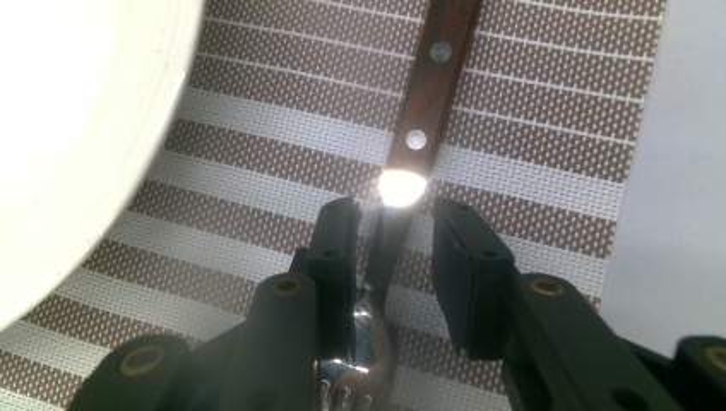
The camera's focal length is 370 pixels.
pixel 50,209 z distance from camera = 9.5 centimetres.
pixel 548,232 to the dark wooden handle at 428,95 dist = 5.3 centimetres.
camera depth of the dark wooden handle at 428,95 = 10.9 centimetres.
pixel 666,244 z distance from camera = 10.4 centimetres.
